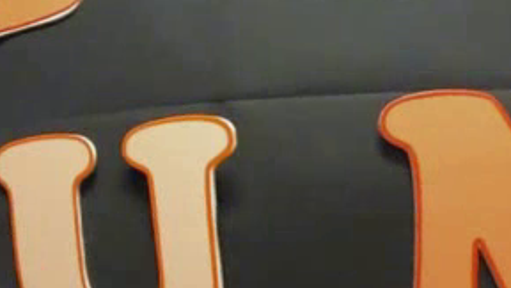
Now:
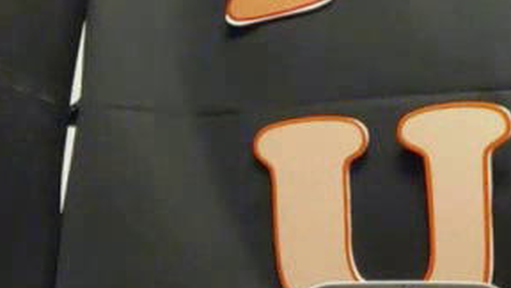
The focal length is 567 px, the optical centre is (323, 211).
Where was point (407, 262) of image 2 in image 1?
[139, 286]
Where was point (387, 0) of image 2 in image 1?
[133, 7]
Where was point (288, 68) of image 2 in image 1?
[32, 82]
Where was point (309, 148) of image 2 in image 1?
[41, 168]
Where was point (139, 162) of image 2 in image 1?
out of view
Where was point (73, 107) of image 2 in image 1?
out of view
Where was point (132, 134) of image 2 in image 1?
out of view
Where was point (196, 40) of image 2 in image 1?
out of view
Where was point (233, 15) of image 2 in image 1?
out of view
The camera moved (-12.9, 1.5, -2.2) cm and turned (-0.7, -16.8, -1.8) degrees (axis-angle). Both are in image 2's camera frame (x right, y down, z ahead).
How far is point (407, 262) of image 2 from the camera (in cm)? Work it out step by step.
Match in image 1: (139, 286)
Lens distortion: too large to triangulate
Estimated depth ≈ 67.9 cm
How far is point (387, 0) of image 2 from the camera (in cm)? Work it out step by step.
Match in image 1: (133, 7)
Lens distortion: too large to triangulate
Estimated depth ≈ 72.9 cm
